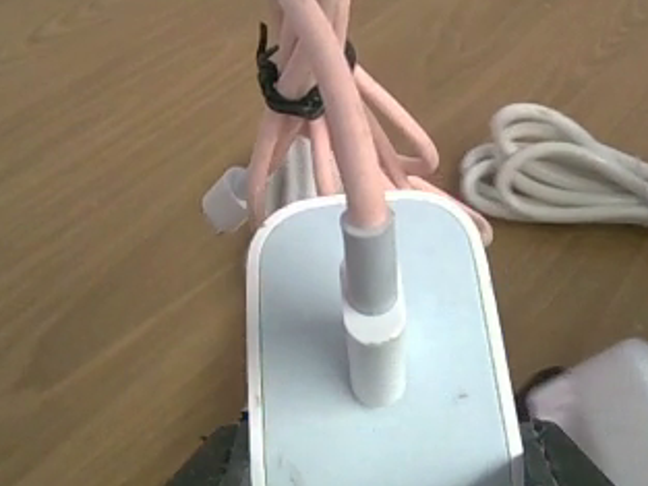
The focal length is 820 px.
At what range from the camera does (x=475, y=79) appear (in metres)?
0.439

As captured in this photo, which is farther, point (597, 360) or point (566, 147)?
point (566, 147)

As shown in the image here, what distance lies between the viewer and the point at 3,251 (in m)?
0.355

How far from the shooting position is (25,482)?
0.295 m

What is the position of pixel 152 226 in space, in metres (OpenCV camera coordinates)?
(-0.075, -0.008, 0.367)

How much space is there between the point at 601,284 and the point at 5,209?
267mm

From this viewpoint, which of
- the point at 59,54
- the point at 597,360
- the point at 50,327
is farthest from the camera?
the point at 59,54

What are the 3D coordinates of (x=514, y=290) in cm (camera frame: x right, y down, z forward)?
(8.4, 2.1, 35.4)

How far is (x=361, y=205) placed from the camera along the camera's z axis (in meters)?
0.072

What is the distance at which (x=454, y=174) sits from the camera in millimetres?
395

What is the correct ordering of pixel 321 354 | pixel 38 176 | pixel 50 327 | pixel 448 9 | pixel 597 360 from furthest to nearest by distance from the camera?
pixel 448 9 → pixel 38 176 → pixel 50 327 → pixel 597 360 → pixel 321 354

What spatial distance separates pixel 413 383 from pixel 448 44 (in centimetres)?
39.9

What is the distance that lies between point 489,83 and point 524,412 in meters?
0.311

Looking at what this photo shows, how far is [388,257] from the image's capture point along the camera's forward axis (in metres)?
0.074

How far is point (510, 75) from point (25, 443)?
302 millimetres

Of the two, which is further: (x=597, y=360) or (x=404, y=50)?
(x=404, y=50)

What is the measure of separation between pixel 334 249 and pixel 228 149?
312 mm

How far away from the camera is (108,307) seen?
0.340 metres

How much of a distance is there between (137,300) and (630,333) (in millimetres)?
208

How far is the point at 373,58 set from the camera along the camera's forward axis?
0.446 m

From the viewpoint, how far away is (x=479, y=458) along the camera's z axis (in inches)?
3.23

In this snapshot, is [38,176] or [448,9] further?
[448,9]

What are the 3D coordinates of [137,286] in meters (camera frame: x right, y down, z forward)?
(-0.077, 0.018, 0.347)
